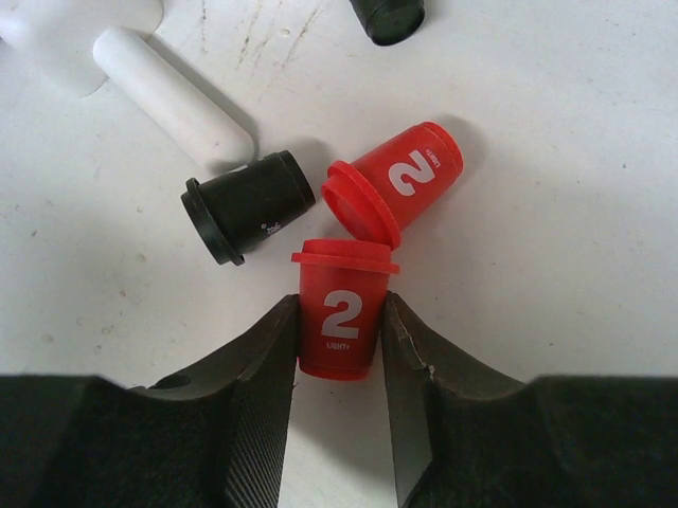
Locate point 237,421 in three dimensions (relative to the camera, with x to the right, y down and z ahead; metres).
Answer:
(-0.017, 0.027, 0.068)

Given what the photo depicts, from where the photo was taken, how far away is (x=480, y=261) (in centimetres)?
14.8

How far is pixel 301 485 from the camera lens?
0.144 metres

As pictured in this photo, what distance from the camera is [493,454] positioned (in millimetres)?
48

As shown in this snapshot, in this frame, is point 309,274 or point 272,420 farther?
point 309,274

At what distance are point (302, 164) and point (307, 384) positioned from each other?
8.8 cm

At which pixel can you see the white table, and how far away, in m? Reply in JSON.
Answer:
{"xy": [551, 275], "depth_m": 0.141}

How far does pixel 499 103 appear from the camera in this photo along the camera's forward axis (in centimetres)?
16.0

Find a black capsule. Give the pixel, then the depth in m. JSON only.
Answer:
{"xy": [249, 206], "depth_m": 0.144}

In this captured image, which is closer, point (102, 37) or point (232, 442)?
point (232, 442)

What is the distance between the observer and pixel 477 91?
0.163m

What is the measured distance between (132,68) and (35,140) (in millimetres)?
71

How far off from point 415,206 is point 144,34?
17.2 cm

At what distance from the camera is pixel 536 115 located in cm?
15.5

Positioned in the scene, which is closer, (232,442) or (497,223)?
(232,442)

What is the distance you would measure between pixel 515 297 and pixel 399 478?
0.235 feet

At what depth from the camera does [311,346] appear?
13.3 centimetres

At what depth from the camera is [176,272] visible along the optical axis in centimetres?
17.5

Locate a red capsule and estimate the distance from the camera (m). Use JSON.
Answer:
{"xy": [339, 318], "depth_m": 0.129}

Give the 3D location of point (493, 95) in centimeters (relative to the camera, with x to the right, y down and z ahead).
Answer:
(5.9, -6.3, 16.1)

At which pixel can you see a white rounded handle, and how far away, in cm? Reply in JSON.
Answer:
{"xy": [170, 95], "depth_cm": 18.0}
